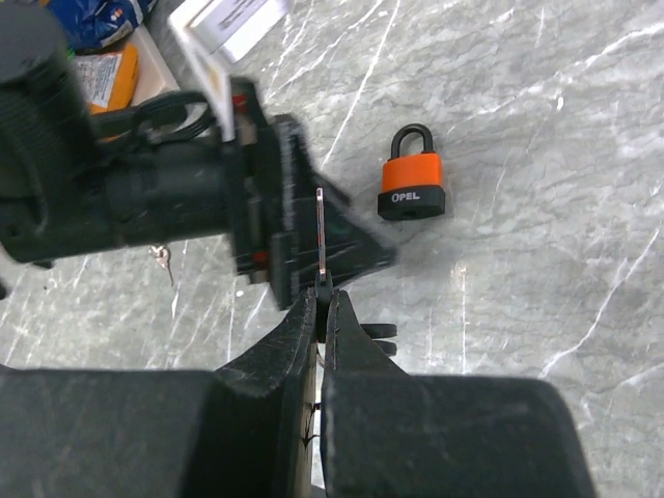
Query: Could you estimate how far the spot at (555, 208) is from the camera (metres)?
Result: 0.255 metres
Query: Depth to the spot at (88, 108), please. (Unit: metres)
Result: 0.174 metres
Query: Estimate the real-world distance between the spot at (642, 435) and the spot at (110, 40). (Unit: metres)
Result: 0.605 metres
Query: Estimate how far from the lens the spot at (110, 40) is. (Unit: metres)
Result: 0.472 metres
